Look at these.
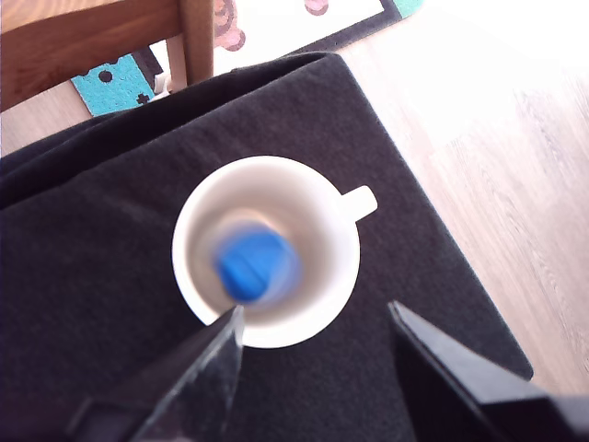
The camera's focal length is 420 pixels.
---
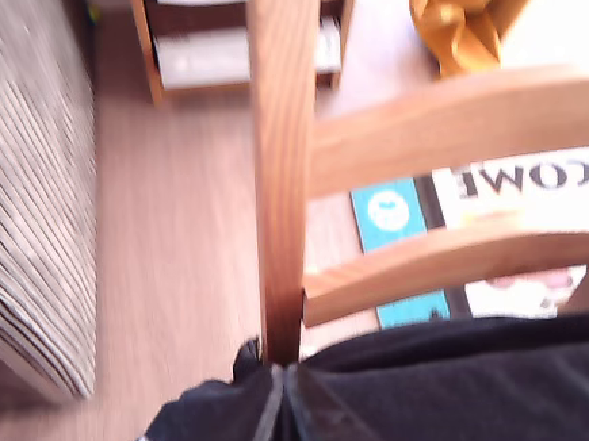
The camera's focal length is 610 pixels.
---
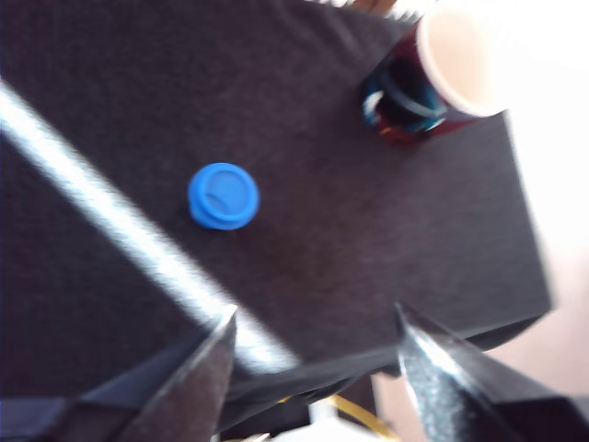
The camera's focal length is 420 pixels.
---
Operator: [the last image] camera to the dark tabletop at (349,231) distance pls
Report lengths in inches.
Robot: around 11.9 in
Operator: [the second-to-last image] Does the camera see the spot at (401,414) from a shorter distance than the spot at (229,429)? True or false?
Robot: false
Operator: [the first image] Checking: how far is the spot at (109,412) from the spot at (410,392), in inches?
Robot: around 3.0 in
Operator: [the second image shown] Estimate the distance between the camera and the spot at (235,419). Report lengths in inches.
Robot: around 4.0 in
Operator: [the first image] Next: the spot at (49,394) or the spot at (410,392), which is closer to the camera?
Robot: the spot at (410,392)
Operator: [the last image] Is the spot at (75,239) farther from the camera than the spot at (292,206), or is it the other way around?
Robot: the spot at (292,206)
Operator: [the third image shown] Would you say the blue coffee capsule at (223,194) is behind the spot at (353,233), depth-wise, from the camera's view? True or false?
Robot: false
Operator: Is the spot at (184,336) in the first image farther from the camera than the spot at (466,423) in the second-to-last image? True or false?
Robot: false
